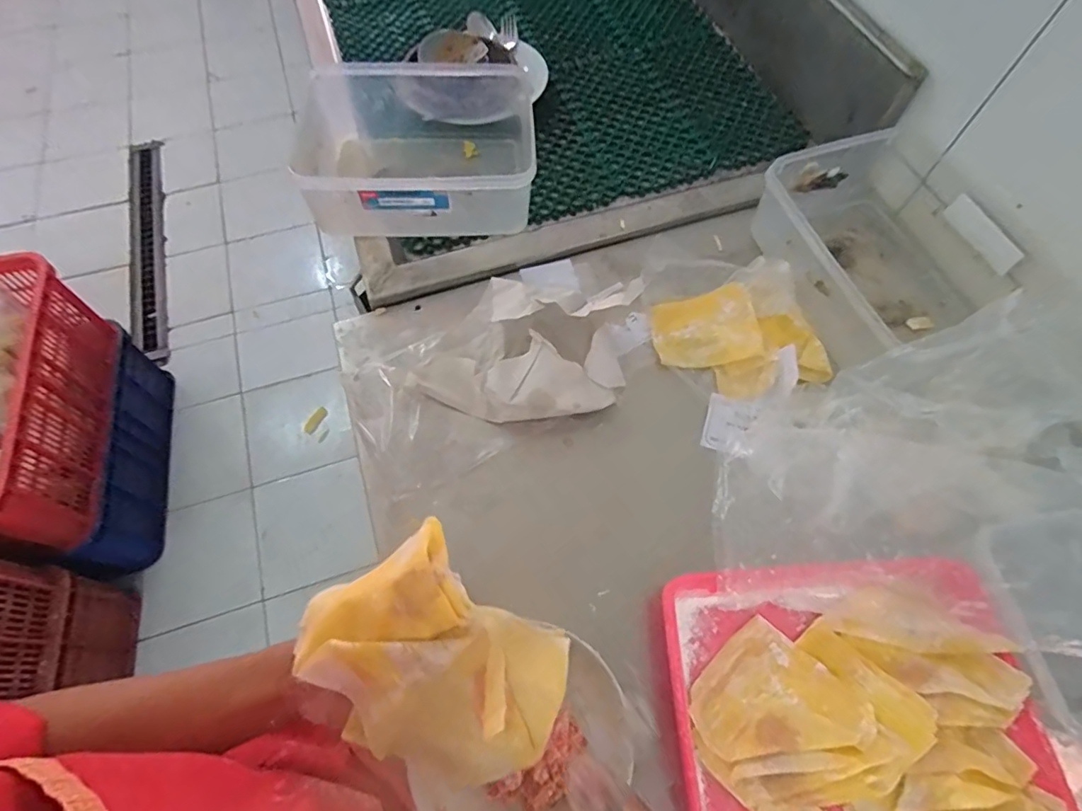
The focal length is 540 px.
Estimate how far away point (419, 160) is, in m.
0.645
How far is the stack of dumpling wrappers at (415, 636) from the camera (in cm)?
34.1
